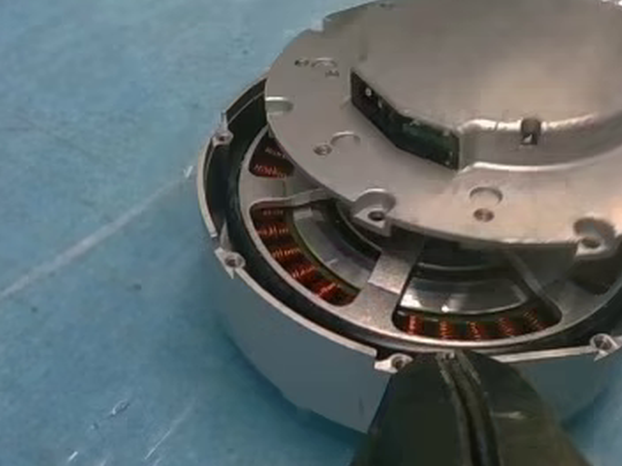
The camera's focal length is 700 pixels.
Input: Need depth of point (48, 149) from the camera.
Output: ~7 inches
Input: I need to know: is point (379, 338) nearer the camera than point (343, 82) is?
Output: Yes
Input: What's the range from the camera to point (232, 415)?
Output: ~5 inches
Input: Does point (380, 253) sit beyond the 3 inches mark from the camera?
Output: Yes
Input: So how far away from us is point (548, 117) in this picture?
Output: ~4 inches
Input: I'd like the distance from the camera to point (357, 205).
Output: ~4 inches
